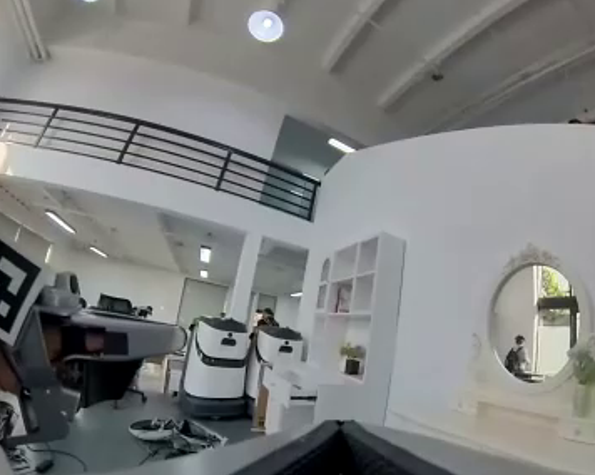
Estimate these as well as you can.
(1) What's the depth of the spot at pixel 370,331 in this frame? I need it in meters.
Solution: 1.6 m
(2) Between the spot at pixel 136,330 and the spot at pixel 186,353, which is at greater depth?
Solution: the spot at pixel 186,353
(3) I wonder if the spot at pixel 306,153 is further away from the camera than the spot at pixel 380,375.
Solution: yes
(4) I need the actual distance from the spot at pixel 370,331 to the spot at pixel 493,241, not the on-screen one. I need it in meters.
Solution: 1.0 m
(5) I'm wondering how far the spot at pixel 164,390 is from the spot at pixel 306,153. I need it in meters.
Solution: 4.8 m
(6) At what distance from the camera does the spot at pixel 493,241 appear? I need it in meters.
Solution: 1.2 m
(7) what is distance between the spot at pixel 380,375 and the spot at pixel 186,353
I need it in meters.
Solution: 2.1 m
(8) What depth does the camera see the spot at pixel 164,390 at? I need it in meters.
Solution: 2.6 m
